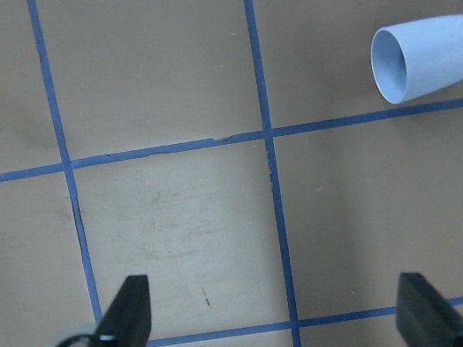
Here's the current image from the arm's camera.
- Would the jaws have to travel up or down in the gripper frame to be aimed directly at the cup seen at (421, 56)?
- up
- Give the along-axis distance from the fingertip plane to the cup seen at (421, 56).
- ~26.5 cm
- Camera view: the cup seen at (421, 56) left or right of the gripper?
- right
